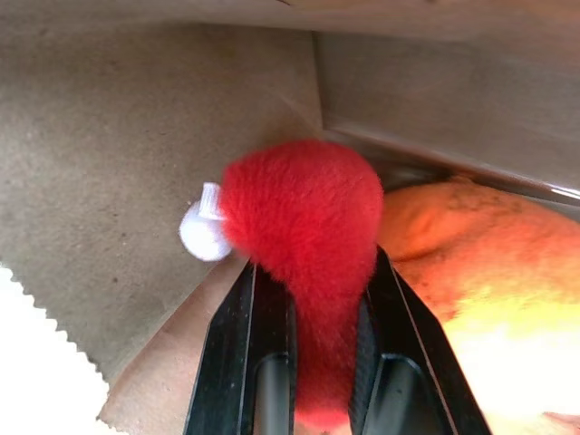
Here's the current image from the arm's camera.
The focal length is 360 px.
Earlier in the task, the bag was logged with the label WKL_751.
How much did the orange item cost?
The photo can't tell me what the orange item cost.

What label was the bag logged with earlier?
WKL_751

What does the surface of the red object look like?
It looks soft and fuzzy, like short plush fur.

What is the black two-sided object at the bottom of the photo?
A gripper

Work out how far the small red plush toy @ (x=304, y=218) is from the camera's viewpoint.
about 6.6 centimetres

